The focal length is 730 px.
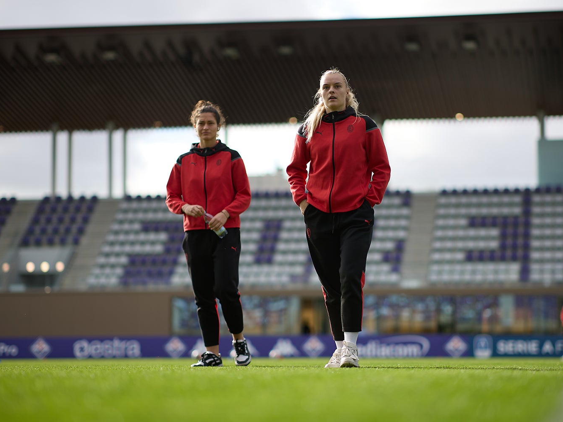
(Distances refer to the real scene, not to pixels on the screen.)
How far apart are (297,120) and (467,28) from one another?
8.05 metres

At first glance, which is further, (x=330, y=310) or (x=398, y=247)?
(x=398, y=247)

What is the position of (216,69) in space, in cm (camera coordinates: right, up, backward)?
(-212, 458, -2379)

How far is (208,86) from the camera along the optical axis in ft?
81.6

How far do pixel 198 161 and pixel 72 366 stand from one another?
2.02 m

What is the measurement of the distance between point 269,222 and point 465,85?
829cm

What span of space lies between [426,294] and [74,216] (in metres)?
13.7

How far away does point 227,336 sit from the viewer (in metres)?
21.0

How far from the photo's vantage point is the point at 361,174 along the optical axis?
17.4 ft

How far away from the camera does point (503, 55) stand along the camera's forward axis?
22314mm

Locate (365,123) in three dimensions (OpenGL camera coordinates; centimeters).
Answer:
(63, 65, -542)

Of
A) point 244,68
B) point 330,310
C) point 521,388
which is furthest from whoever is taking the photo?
point 244,68

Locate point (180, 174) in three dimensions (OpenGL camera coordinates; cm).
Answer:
(-87, 31, -633)

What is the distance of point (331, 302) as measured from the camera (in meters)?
5.43

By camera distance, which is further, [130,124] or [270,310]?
[130,124]

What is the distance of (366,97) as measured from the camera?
2518 cm

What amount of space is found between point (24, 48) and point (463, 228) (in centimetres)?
1529

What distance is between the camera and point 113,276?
23.2 metres

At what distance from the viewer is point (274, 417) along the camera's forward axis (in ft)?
7.41

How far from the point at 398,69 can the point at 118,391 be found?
21.3 metres

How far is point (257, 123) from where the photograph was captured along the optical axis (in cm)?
2777

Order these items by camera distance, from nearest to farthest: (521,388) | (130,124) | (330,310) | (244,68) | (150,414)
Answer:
(150,414)
(521,388)
(330,310)
(244,68)
(130,124)
